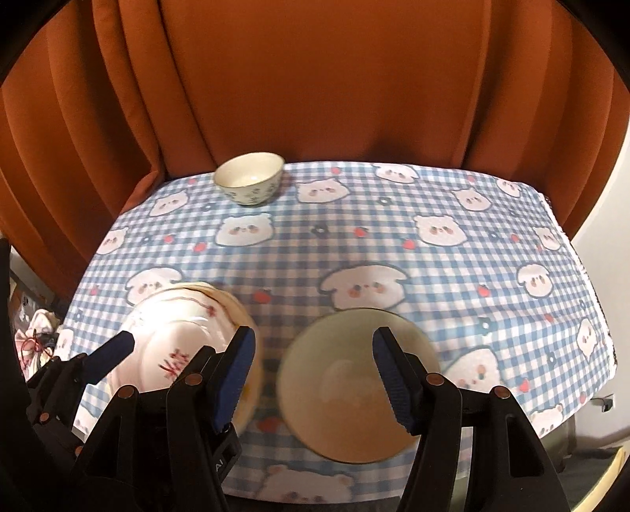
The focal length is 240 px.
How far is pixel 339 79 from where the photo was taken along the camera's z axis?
35.5 cm

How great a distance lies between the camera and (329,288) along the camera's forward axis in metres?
0.322

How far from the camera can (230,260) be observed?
0.355m

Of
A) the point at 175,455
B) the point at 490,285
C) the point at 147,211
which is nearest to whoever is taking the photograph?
the point at 175,455

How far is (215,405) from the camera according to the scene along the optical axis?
0.071 metres

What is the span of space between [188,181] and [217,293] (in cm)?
39.2

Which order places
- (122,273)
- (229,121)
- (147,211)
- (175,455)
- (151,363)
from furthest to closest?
(147,211) → (229,121) → (122,273) → (151,363) → (175,455)

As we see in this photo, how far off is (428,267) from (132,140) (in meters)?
0.748

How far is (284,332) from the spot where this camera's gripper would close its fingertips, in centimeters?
16.5

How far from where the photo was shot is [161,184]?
0.518m

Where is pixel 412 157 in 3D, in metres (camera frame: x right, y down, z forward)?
(0.236, -0.266, 0.496)

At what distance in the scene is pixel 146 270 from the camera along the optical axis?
35.0 centimetres

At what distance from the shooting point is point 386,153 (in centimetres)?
49.8

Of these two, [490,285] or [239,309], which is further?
[490,285]

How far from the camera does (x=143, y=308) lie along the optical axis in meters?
0.246

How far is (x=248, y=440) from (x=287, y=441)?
0.138 ft

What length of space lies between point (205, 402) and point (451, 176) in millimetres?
614

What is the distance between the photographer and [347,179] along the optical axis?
0.480 metres

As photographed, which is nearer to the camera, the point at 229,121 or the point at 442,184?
the point at 229,121

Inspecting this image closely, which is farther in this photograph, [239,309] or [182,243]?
[182,243]

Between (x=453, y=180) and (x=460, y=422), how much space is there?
22.82 inches

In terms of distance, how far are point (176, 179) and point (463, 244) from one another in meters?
0.667

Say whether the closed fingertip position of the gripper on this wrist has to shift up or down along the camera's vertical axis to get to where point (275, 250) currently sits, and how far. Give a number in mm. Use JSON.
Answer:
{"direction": "up", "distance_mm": 67}

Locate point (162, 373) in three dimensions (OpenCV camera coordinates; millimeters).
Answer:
(-175, 120, 223)

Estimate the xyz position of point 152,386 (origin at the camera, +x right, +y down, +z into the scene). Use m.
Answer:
(-0.186, 0.135, 0.212)

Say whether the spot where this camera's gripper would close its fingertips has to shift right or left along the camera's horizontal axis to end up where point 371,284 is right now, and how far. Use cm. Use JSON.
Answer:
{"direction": "right", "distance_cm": 7.8}

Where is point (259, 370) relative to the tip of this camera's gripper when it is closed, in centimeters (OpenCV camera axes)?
(-5.3, 6.1, 8.9)
